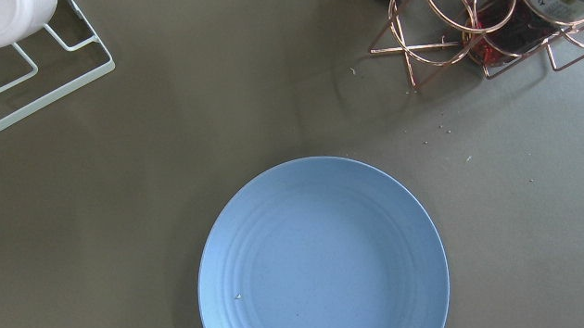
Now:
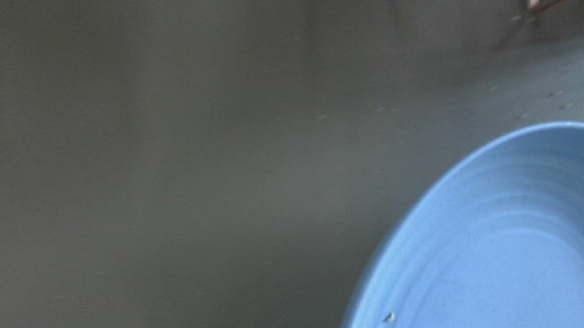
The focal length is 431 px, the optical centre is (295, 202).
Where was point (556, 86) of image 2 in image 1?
[437, 123]
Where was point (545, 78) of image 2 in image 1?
[430, 120]
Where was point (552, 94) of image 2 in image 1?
[436, 128]
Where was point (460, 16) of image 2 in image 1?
[377, 98]
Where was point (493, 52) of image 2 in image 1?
[399, 112]
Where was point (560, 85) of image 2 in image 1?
[439, 123]
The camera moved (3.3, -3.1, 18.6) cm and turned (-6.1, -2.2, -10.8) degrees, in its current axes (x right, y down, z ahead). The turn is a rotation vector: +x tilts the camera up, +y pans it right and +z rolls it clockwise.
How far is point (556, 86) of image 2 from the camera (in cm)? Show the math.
In image 1: (437, 123)
Lens distortion: small
With the camera's turn undone = (437, 123) rotated by (6.1, 2.2, 10.8) degrees = (476, 104)
Disparity in x = 476 - 556 = -80 px
Pixels from centre = 476 - 295 = 181 px
Depth = (focal length × move right - pixels from centre × move ahead) / disparity = (431 × 3.3 - 181 × 18.6) / (-80) = (1422.3 - 3366.6) / (-80) = -1944.3 / (-80) = 24.3 cm
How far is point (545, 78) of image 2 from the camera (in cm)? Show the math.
In image 1: (430, 120)
Lens distortion: small
With the camera's turn undone = (430, 120) rotated by (6.1, 2.2, 10.8) degrees = (470, 100)
Disparity in x = 470 - 545 = -75 px
Pixels from centre = 470 - 295 = 175 px
Depth = (focal length × move right - pixels from centre × move ahead) / disparity = (431 × 3.3 - 175 × 18.6) / (-75) = (1422.3 - 3255) / (-75) = -1832.7 / (-75) = 24.4 cm
